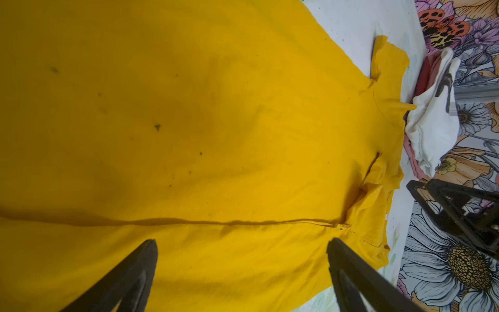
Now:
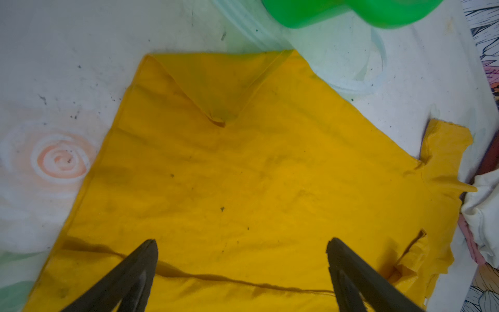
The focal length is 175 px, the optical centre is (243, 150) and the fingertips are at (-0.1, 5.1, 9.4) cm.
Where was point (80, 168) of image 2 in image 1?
out of view
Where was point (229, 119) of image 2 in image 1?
out of view
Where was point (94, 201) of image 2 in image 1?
out of view
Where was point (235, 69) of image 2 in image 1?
out of view
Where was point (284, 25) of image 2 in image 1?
out of view
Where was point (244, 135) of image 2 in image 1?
[172, 20]
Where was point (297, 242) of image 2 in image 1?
[265, 168]
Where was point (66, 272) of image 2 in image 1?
out of view
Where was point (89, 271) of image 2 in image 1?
out of view
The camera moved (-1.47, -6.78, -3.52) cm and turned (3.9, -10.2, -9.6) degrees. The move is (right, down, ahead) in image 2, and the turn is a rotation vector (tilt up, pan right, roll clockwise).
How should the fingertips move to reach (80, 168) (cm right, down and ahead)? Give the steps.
Match in image 1: out of view, so can't triangulate
Estimated depth: about 12.5 cm
Right of the camera = (x - centre x) * depth / focal length = (80 - 243) * 12.5 / 175 = -11.6 cm
Down from the camera = (y - centre y) * depth / focal length = (168 - 150) * 12.5 / 175 = 1.3 cm
From the fingertips = (right, down, depth) - fingertips = (-11.6, 1.3, 12.5) - (-0.1, 5.1, 9.4) = (-11.5, -3.8, 3.1) cm
Between the fingers? no
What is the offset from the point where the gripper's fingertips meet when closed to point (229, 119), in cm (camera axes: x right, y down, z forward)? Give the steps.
Match in image 1: out of view, so can't triangulate
Estimated depth: about 15.6 cm
Right of the camera: about -1.2 cm
Down from the camera: about -2.6 cm
From the fingertips = (right, down, depth) - fingertips = (-1.2, -2.6, 15.6) - (-0.1, 5.1, 9.4) = (-1.1, -7.7, 6.2) cm
Between the fingers? no
